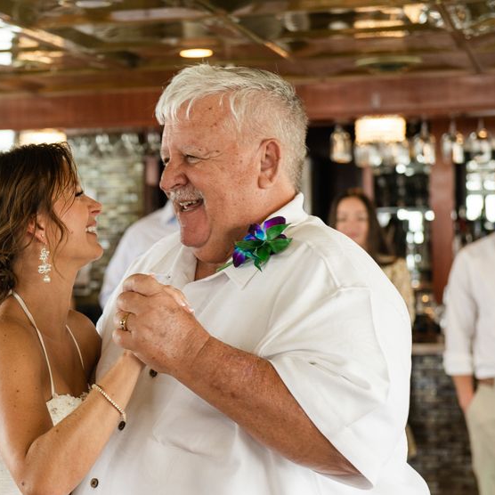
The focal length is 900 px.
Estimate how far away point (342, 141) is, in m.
5.375
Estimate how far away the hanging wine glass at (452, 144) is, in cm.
537.1
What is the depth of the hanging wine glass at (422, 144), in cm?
529.7
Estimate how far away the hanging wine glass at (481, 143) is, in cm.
534.4
